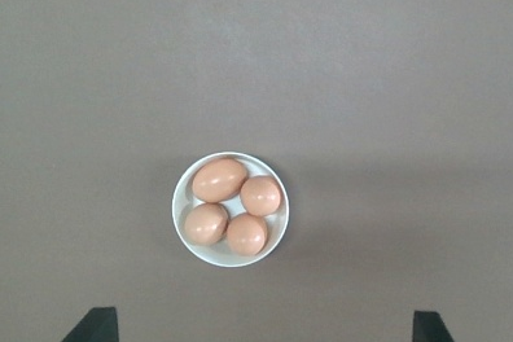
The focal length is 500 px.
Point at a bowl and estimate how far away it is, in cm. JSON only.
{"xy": [218, 254], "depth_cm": 51.7}
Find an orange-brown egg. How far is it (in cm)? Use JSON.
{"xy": [262, 189], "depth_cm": 50.5}
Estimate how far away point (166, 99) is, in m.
0.545
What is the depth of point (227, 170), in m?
0.513
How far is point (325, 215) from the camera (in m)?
0.552
